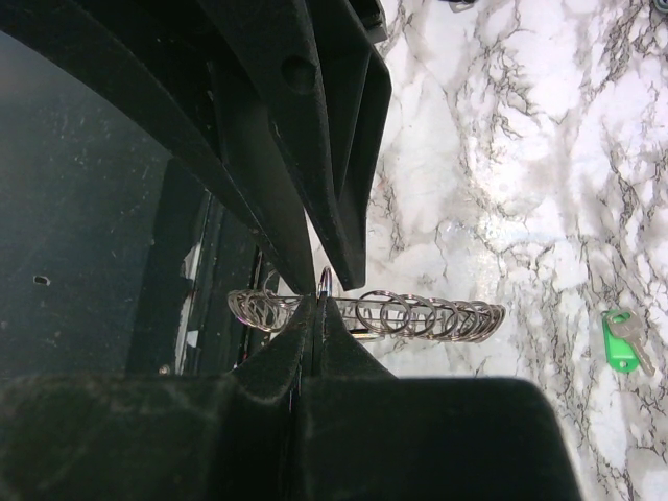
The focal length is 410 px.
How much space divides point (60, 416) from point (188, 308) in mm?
409

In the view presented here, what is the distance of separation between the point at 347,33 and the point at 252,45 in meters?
0.040

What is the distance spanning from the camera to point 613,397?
321 mm

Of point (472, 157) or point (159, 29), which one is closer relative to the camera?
point (159, 29)

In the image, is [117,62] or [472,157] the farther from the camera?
[472,157]

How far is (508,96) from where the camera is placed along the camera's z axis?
394 mm

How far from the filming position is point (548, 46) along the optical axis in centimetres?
39.7

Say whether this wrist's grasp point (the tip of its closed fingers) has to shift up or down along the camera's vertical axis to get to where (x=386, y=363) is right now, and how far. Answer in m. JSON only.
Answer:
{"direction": "down", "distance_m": 0.079}

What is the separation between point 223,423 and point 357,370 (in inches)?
1.89

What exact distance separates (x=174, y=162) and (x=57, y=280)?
0.190 metres

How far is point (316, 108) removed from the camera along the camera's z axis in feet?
0.333

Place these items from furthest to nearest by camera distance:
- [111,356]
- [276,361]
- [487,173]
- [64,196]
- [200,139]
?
1. [64,196]
2. [111,356]
3. [487,173]
4. [200,139]
5. [276,361]

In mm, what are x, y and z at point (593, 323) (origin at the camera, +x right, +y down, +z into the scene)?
(212, 58, 336)

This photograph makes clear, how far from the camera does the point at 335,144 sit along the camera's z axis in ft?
0.437

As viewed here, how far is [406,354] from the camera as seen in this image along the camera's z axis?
36.3 cm

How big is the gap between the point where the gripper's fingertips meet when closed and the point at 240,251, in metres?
0.287

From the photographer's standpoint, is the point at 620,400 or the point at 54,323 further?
the point at 54,323

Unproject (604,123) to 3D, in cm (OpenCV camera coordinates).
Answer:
(24.4, -11.8, 36.9)

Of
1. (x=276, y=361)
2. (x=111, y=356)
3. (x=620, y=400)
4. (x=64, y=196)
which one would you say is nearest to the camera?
(x=276, y=361)

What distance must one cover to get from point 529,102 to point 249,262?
12.34 inches

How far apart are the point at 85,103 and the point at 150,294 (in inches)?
10.82

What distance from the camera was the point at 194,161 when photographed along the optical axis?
117 millimetres

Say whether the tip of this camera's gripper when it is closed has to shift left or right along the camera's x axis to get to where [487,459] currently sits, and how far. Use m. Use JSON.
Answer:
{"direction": "right", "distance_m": 0.017}

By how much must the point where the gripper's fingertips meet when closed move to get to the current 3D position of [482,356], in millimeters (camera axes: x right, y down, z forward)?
(131, 69, 200)

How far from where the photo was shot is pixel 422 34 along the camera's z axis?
430 millimetres

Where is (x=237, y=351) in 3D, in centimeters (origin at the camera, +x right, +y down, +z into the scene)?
(-9.7, 9.6, 39.9)

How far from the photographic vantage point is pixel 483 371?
346 mm
